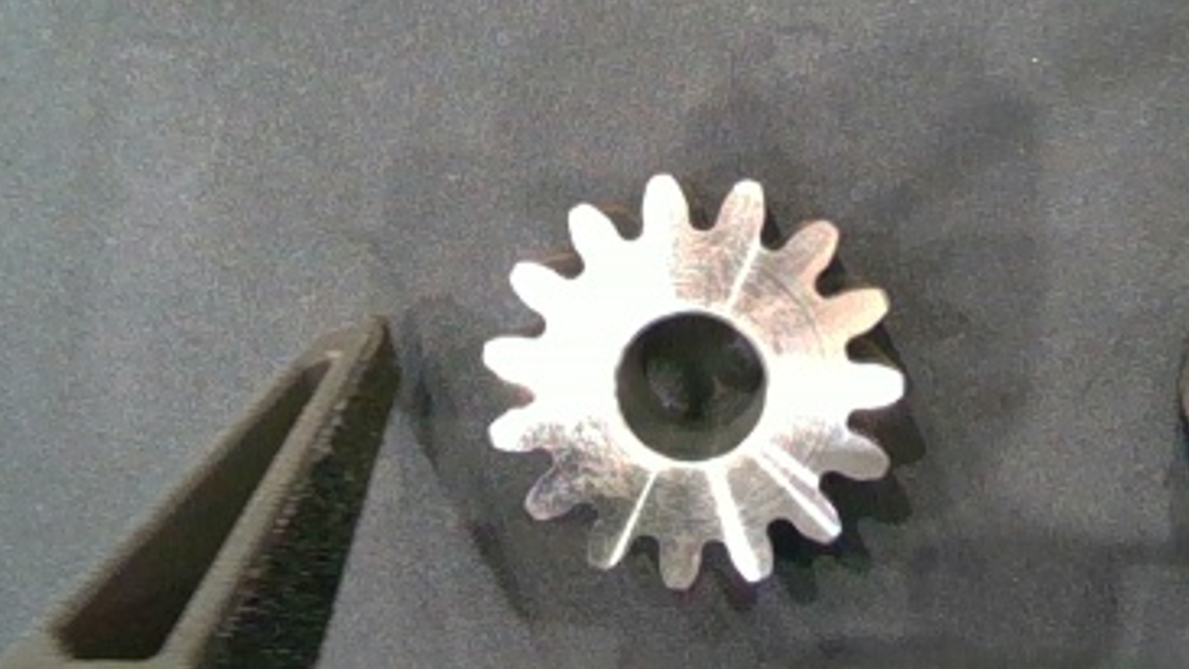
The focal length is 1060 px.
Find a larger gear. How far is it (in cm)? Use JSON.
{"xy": [690, 287], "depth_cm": 10.6}
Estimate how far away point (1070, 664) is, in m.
0.136
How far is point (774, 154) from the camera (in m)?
0.126
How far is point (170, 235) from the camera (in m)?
0.131
